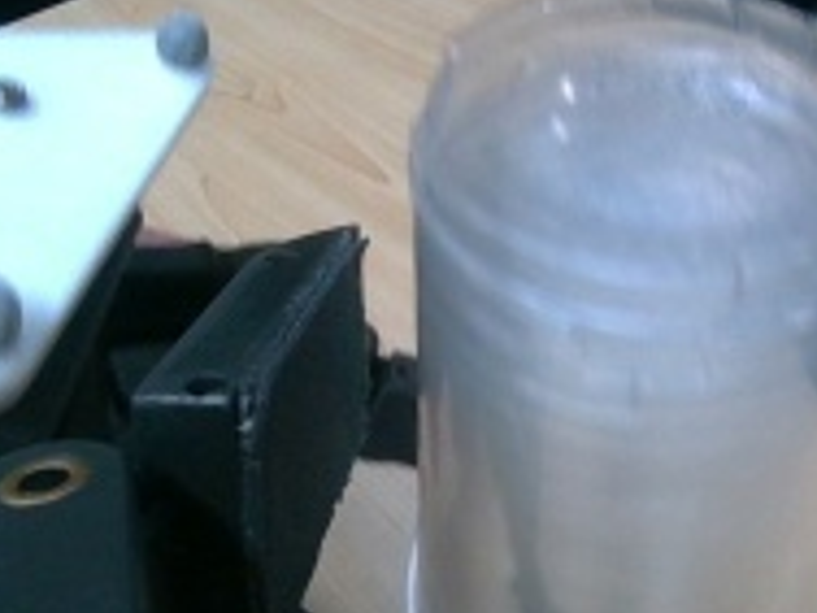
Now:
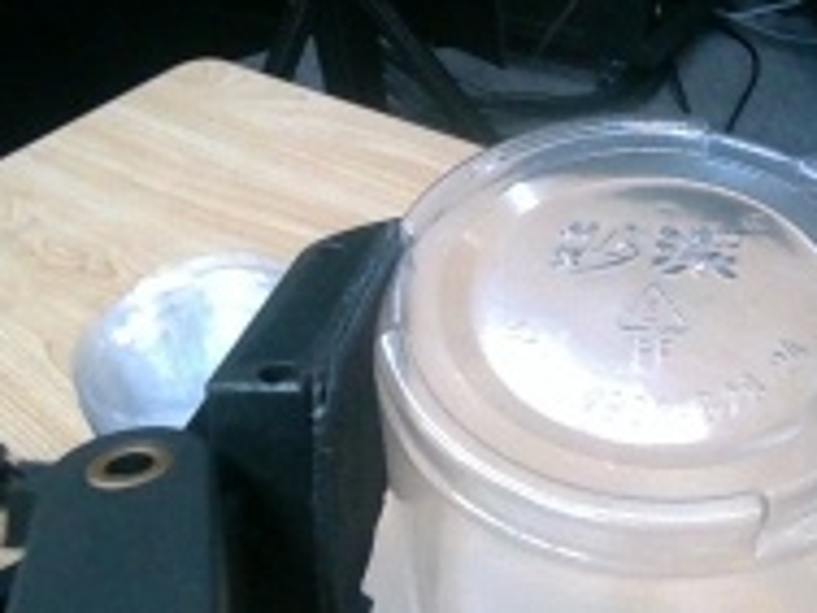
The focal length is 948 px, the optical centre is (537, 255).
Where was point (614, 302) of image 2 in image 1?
moved
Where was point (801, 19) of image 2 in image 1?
out of view
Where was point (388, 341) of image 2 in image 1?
moved
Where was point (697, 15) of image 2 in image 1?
out of view
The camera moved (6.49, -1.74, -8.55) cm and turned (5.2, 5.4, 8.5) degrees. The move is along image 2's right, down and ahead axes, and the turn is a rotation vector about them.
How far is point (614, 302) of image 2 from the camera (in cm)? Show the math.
Same point in image 1: it moved, so can't triangulate
Depth ~ 8.5 cm
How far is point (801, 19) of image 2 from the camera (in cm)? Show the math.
Same point in image 1: out of view, so can't triangulate
Depth ~ 200.9 cm
